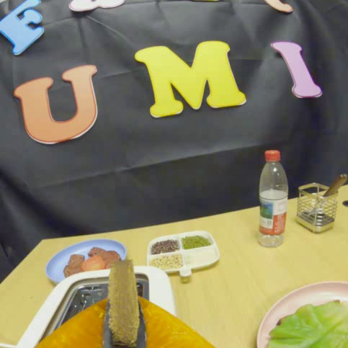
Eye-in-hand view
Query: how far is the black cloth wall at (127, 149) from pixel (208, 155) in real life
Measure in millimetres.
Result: 285 mm.
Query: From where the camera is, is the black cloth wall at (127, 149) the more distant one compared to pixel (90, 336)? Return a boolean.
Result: True
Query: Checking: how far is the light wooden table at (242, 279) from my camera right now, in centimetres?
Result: 38.1 cm.
